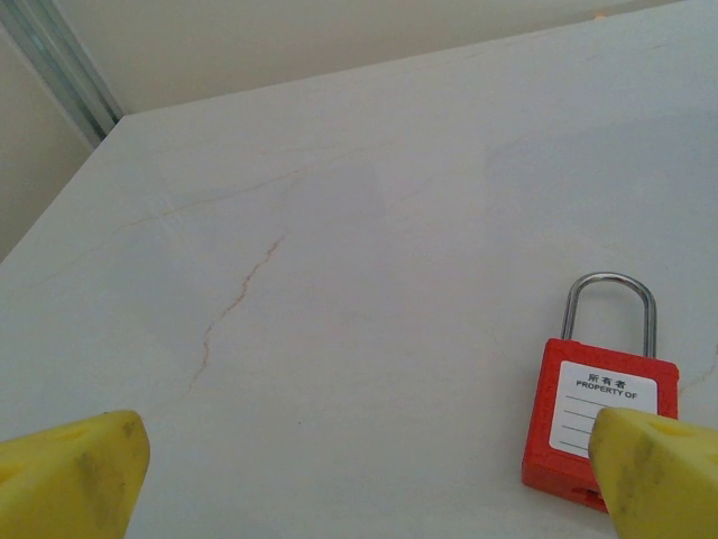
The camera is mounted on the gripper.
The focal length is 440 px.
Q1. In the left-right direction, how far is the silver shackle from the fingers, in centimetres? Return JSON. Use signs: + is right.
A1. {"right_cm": 9.8}

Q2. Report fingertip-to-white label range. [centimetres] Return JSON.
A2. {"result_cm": 8.2}

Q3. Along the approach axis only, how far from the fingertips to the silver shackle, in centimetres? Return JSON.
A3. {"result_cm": 9.2}

